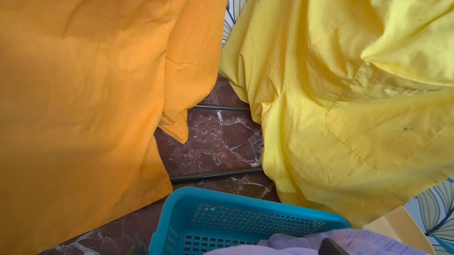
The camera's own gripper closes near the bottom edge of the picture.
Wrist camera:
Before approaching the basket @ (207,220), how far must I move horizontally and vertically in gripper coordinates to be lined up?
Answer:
It's 5 centimetres to the left and 16 centimetres down.
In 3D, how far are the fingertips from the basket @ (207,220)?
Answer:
About 23 centimetres straight-line.
